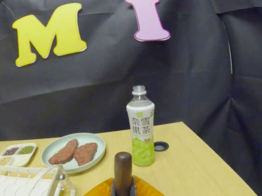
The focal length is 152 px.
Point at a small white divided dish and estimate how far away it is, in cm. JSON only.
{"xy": [17, 154], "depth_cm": 43.6}
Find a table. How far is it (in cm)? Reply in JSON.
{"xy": [194, 180], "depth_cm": 28.0}
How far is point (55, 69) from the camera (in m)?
0.551
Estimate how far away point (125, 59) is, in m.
0.563
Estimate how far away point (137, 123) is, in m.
0.299
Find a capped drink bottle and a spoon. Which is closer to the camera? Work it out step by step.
Capped drink bottle: at (141, 134), depth ~ 30.9 cm
Spoon: at (122, 180), depth ~ 10.9 cm
Depths: 10.9 < 30.9
Closer: spoon
